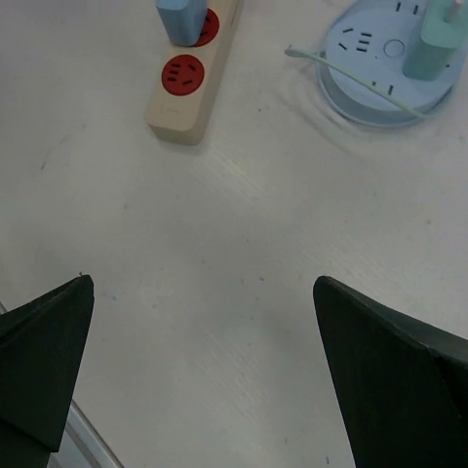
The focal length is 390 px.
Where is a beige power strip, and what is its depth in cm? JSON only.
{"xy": [177, 119], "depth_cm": 30.8}
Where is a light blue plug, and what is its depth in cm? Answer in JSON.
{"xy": [182, 17], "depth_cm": 28.1}
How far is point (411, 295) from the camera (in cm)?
28.3
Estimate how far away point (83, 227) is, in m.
0.342
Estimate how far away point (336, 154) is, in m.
0.308
